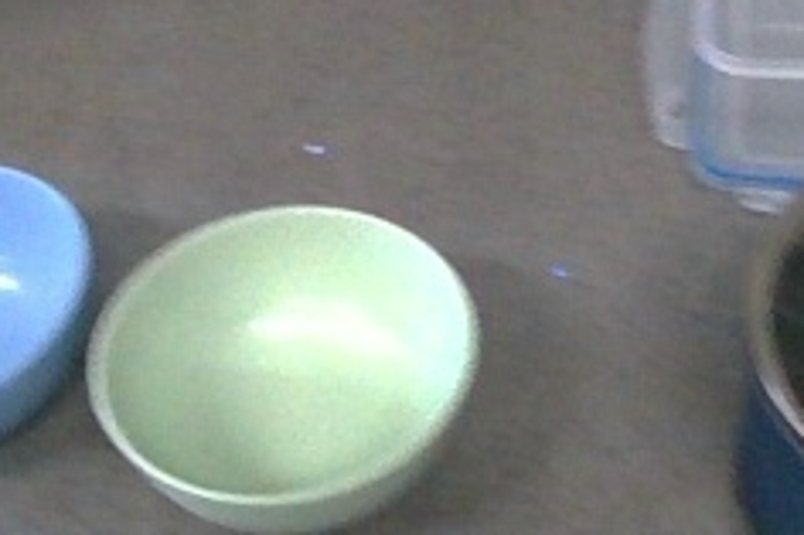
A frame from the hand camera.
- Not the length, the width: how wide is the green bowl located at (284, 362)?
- ~13.1 centimeters
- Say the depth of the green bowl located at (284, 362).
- ~52.0 centimeters
